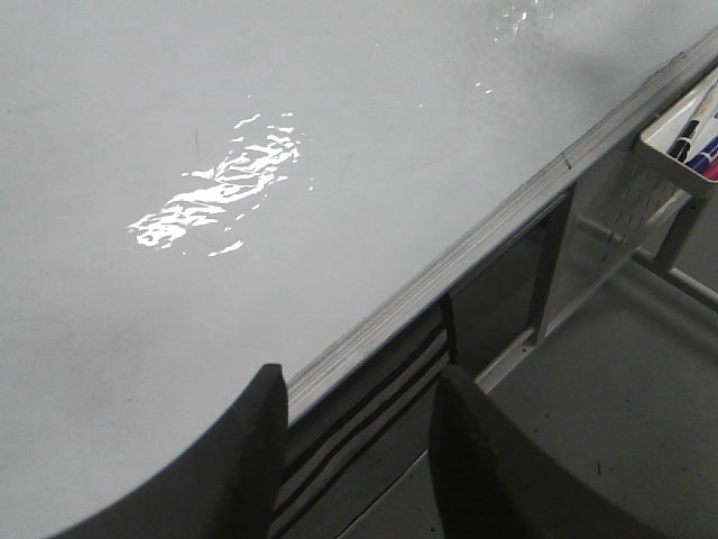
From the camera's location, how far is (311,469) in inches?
17.25

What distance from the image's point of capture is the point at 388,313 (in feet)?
1.03

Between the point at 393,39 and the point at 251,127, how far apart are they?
0.308 feet

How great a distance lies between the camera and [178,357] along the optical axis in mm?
267

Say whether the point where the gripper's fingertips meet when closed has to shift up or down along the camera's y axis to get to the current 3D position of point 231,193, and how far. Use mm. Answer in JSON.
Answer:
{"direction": "up", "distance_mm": 59}

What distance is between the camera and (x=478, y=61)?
1.073 ft

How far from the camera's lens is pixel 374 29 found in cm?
29.7

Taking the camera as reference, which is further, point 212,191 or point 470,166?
point 470,166

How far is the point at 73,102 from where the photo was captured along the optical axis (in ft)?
0.78

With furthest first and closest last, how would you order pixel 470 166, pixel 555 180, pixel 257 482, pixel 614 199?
pixel 614 199
pixel 555 180
pixel 470 166
pixel 257 482

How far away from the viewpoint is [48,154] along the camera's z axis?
0.773 ft

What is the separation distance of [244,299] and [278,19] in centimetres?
14.0

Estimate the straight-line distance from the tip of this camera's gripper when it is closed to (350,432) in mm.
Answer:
353

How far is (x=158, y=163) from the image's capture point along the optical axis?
0.840 ft

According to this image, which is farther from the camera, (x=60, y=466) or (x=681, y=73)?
(x=681, y=73)

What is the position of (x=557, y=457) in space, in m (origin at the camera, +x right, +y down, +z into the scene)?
(0.028, 0.030, 0.080)

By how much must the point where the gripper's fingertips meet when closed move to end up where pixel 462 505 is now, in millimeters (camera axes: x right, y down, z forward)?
(19, 14, -15)

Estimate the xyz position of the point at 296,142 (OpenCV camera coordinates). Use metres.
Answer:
(-0.032, -0.054, 0.285)

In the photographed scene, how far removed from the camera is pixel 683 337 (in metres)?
1.16

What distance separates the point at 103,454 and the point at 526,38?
0.32 metres

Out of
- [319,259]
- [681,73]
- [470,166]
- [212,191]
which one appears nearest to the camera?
[212,191]

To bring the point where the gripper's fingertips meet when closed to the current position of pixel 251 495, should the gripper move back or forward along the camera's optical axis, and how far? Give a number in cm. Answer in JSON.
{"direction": "back", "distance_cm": 2.0}

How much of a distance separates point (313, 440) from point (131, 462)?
0.17m

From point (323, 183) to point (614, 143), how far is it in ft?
0.68

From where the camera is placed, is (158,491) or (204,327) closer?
(158,491)

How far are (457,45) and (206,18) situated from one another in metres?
0.14

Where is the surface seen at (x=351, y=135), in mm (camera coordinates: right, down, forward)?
(-4, -60, 298)
